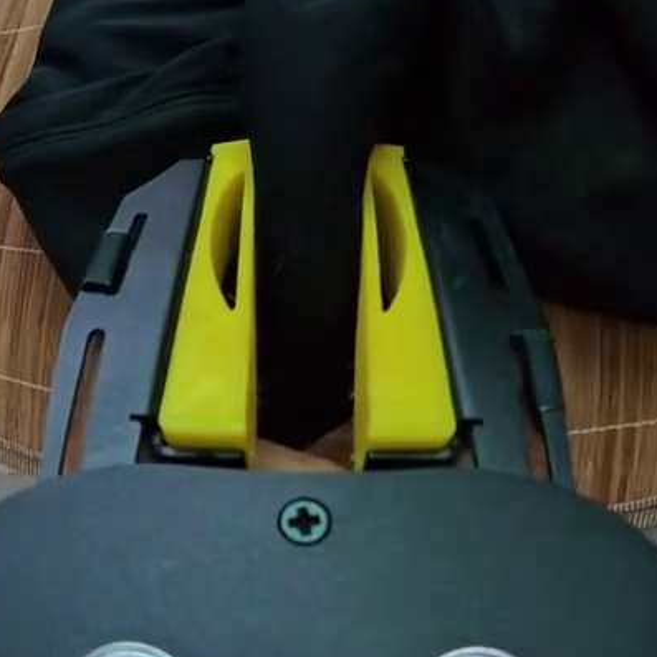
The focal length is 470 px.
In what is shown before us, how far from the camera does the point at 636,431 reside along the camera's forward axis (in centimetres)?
20.6

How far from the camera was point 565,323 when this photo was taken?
0.683 feet

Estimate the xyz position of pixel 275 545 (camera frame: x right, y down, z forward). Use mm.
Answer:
(-6, 27, 57)

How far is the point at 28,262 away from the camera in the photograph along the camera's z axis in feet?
0.803

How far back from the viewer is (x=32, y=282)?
245 mm

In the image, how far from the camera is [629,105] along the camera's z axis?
184 millimetres

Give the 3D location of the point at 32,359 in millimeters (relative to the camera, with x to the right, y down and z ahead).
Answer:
(-169, 30, 247)

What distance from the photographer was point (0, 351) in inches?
9.85

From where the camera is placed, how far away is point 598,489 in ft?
0.690

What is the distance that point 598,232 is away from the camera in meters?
0.195

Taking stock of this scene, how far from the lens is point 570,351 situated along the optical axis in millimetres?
208
